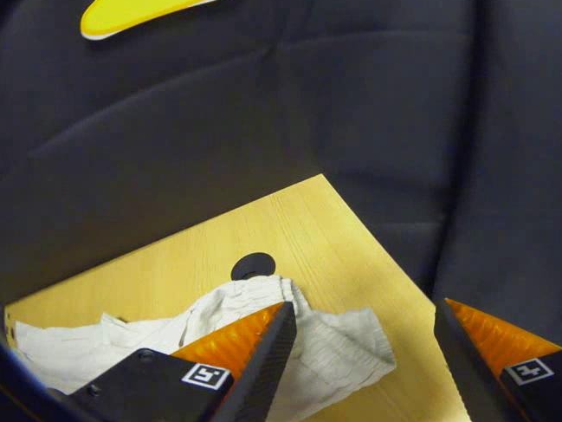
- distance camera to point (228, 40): 22.6 cm.
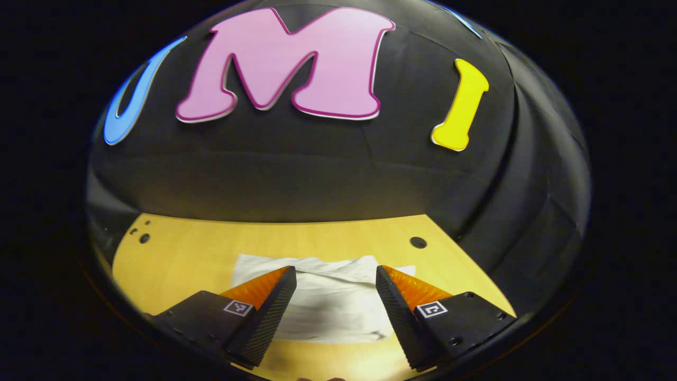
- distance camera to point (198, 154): 21.9 cm.
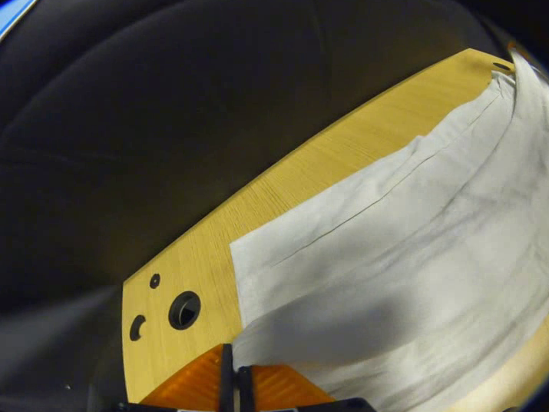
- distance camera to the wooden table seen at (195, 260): 27.8 cm.
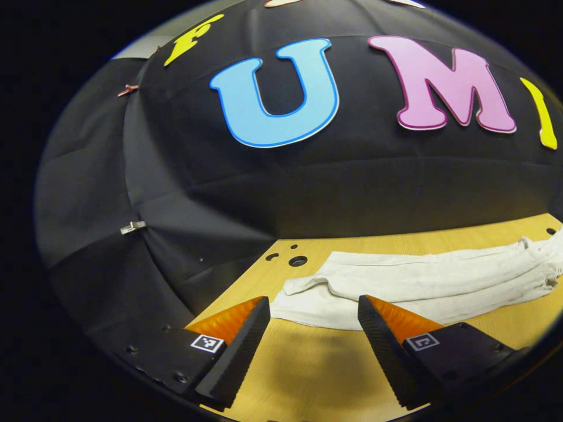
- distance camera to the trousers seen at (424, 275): 26.1 cm.
